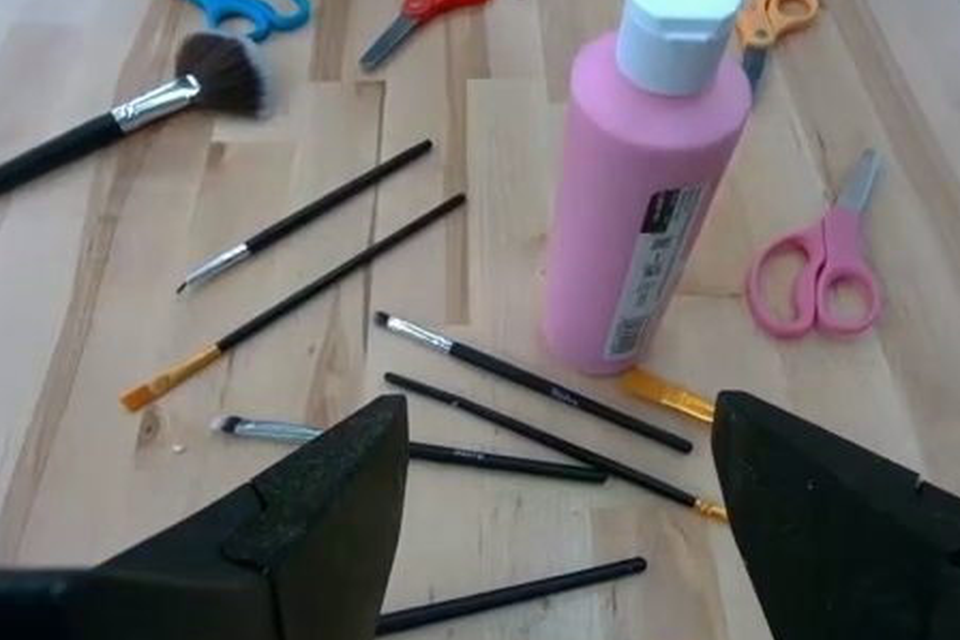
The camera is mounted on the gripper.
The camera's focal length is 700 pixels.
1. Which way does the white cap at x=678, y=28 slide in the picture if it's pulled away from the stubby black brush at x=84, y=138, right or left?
right
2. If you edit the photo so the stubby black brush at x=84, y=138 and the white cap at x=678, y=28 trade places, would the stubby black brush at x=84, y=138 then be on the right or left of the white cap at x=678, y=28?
right
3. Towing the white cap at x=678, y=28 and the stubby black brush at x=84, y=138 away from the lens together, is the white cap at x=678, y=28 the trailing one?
yes
